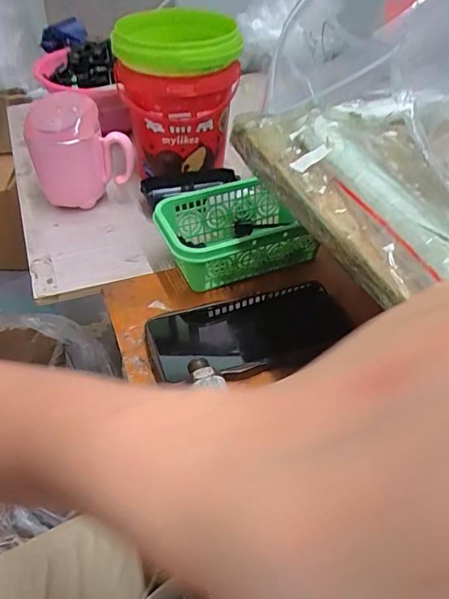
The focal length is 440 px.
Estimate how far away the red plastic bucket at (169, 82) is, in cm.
50.4
